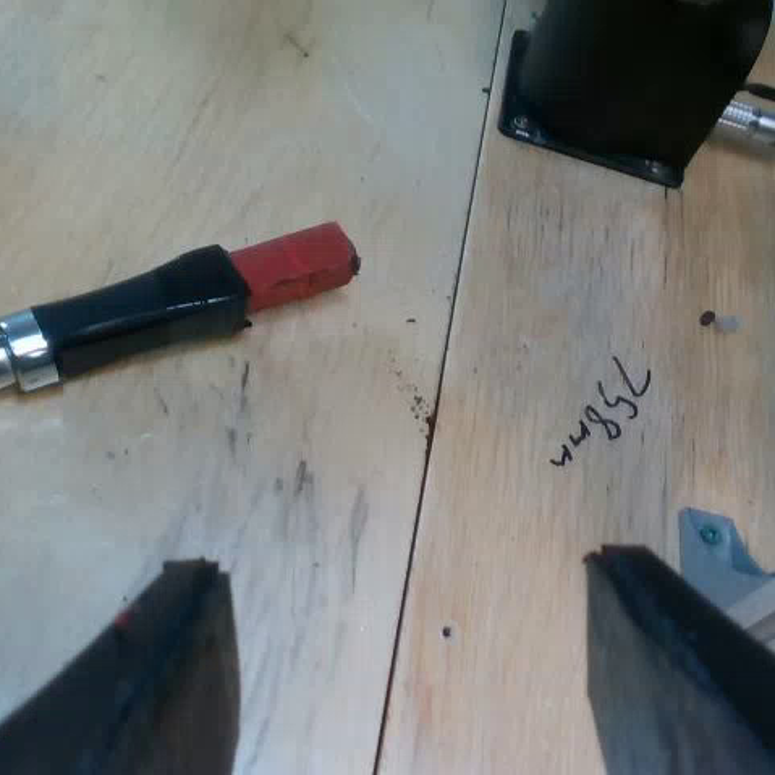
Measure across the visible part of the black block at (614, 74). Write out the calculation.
True size ≈ 11.7 cm
Opposite edges: (510, 57), (735, 95)
Size in pixels = √((735 - 510)² + (95 - 57)²) = 228 px
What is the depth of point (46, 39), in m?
0.43
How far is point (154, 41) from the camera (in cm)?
44.7
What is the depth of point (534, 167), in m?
0.47
